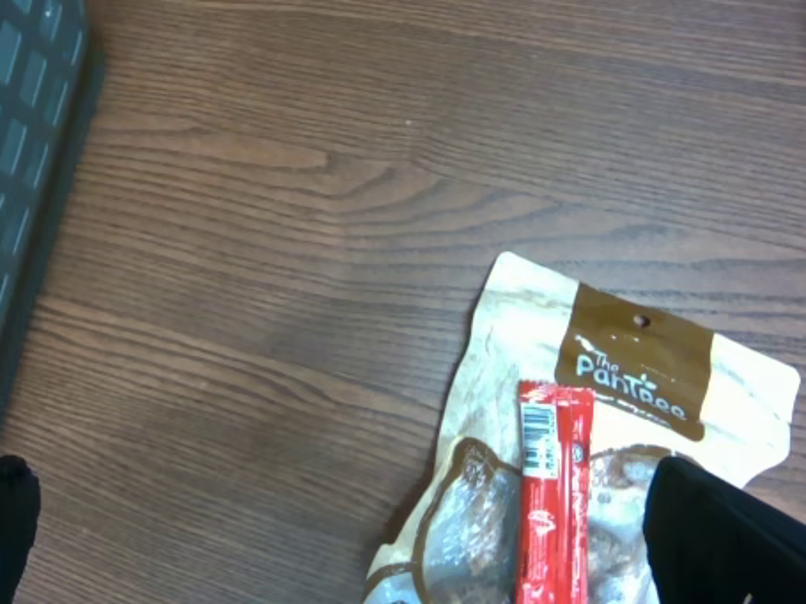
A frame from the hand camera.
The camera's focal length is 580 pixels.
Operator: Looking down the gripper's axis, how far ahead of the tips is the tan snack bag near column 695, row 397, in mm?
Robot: 150 mm
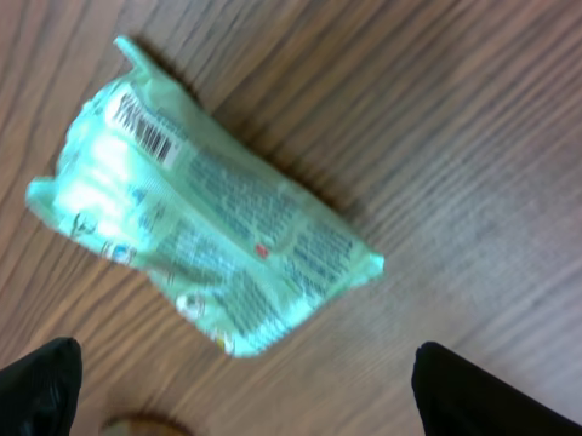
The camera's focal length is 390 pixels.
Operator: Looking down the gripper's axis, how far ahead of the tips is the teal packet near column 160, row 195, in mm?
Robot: 61 mm
